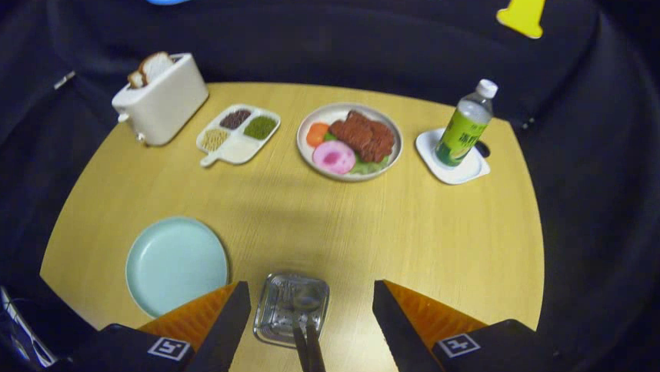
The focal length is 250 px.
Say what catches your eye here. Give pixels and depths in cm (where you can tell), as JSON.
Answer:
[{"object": "round wooden table", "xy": [353, 233], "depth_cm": 38.2}, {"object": "bare mint plate", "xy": [176, 265], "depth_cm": 33.8}, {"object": "wire cutlery holder", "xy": [291, 309]}, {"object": "toaster", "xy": [162, 98], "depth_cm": 43.2}, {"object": "bottle", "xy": [465, 123], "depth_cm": 32.7}]

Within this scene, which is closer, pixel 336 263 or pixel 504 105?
pixel 336 263

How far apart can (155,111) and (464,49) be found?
731mm

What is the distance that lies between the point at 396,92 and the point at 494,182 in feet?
1.24

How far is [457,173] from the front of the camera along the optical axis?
0.43 meters

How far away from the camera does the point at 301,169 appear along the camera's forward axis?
45.6 centimetres

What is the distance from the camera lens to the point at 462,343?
65mm

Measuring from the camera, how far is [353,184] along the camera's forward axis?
1.427 feet

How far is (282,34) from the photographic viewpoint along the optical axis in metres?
0.51

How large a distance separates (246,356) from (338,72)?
72.3 centimetres

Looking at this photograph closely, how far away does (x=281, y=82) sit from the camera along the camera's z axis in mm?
652

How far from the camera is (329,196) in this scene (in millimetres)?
422

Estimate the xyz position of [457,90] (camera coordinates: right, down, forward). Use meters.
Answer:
(0.352, -0.298, 0.582)

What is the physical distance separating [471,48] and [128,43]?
1022 millimetres

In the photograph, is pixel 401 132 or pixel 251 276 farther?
pixel 401 132

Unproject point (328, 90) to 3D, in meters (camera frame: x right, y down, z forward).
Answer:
(-0.002, -0.279, 0.602)

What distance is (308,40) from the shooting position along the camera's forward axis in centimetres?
52.4

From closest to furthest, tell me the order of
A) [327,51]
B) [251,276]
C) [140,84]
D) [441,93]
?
[251,276], [140,84], [327,51], [441,93]
